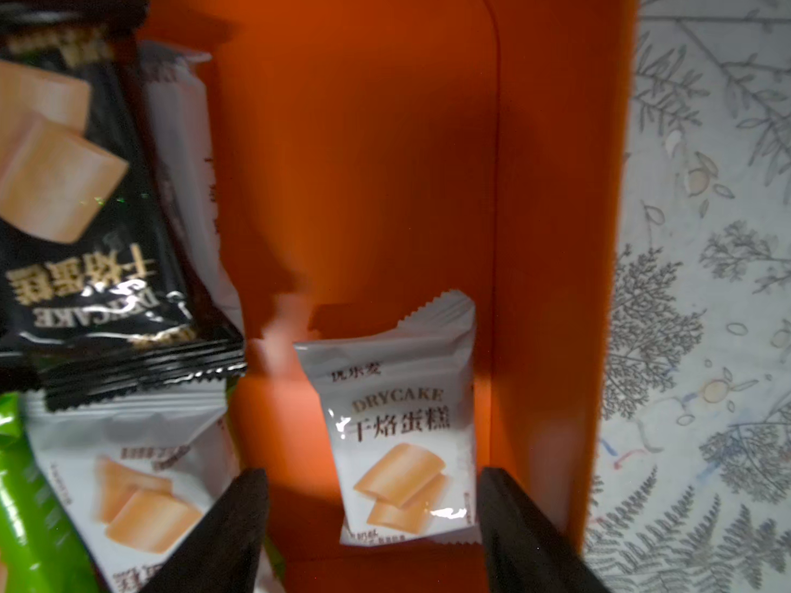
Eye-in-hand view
Aligning the claw with the white packet located at (398, 434) in the tool frame takes 7 mm to the right and 2 mm up.
In the gripper's forward direction, the gap from the tips to the white packet located at (398, 434) measures 15 mm.
